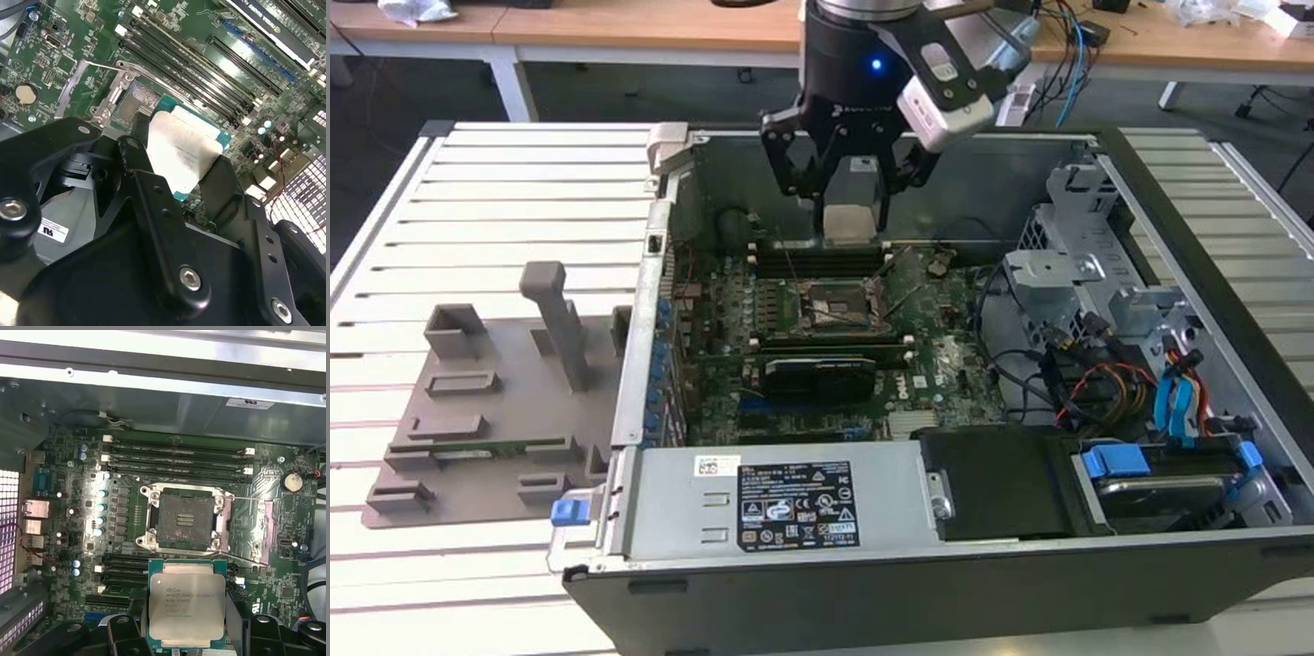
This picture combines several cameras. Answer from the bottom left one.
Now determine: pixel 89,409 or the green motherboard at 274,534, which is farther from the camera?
green motherboard at 274,534
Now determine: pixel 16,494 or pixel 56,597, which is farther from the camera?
pixel 56,597
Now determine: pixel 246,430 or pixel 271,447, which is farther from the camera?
pixel 271,447
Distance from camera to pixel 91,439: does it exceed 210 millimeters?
yes
